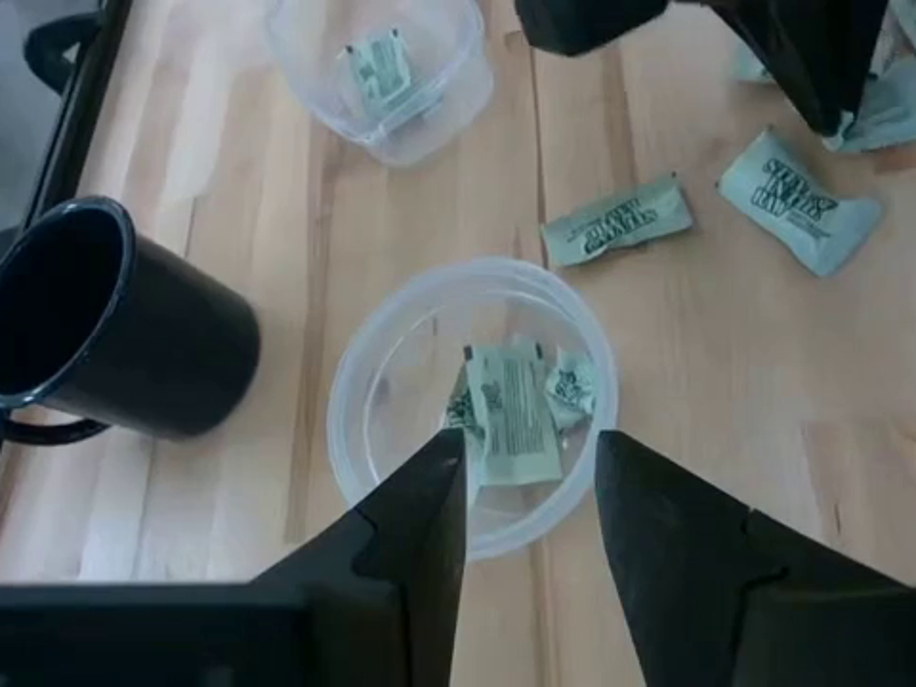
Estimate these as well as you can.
How far ahead, along the approach direction, is the black cup from the gripper fingers (millimetres)?
140

Do we move right or left to line up with the black cup?
left

Quick one: in the hand's frame, is the stray packet located at (821, 226) up or down from the tool line, and how far (millimetres)?
up by 20

